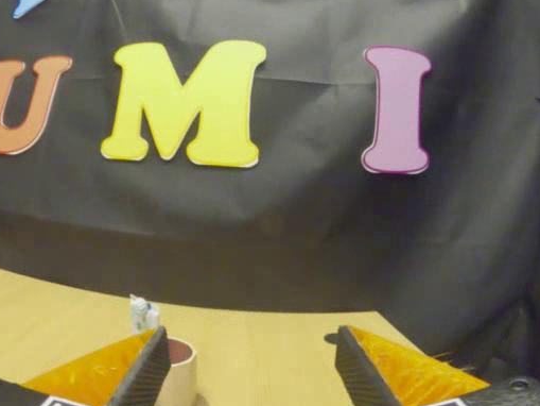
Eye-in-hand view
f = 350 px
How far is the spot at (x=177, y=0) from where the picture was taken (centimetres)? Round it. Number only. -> 70
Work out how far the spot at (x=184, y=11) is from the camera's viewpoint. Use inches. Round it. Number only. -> 27
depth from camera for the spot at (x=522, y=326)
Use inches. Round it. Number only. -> 25
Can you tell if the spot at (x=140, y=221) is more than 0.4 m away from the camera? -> yes
